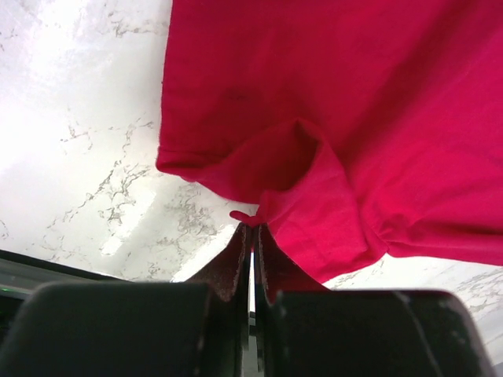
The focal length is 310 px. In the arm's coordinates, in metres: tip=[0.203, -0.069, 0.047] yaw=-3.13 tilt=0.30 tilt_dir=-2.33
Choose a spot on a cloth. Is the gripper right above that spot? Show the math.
Cloth: at (346, 115)
Spot straight below the gripper: (240, 187)
Error right in the picture: about 0.060 m
Error up in the picture: about 0.036 m
Picture right, in the arm's axes = (cos(yaw), sin(yaw)) = (cos(-3.13), sin(-3.13)) = (-1.000, -0.012)
Picture up, in the arm's axes = (-sin(yaw), cos(yaw)) = (0.012, -1.000)
Move = error right * picture right + error up * picture up = 0.060 * (-1.000, -0.012) + 0.036 * (0.012, -1.000) = (-0.060, -0.037) m
Target = tip + move = (0.203, -0.069) + (-0.060, -0.037) = (0.143, -0.106) m
Distance to move = sqrt((-0.060)^2 + (-0.037)^2) = 0.070 m
Lined up (within 0.02 m)? 0.070 >= 0.02, so no
